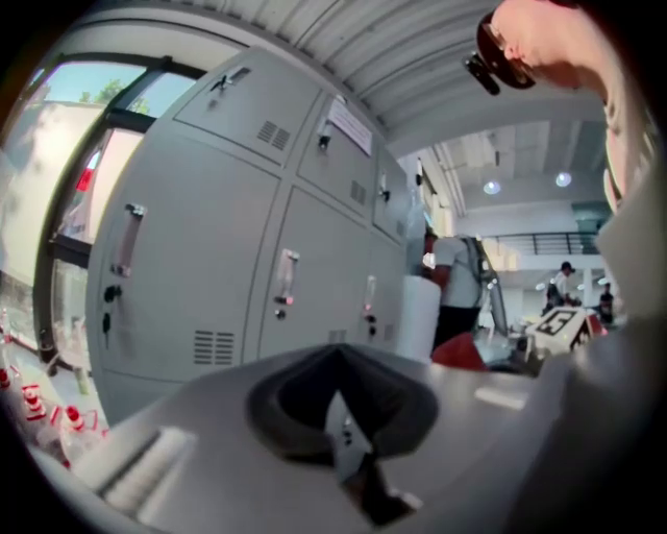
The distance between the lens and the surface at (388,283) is twenty-three inches.
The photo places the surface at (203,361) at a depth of eight inches.
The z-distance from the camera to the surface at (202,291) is eight inches.
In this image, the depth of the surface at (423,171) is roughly one hundred sixty-six inches.
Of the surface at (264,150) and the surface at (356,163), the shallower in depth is the surface at (264,150).
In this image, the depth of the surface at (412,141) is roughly fifty-one inches.
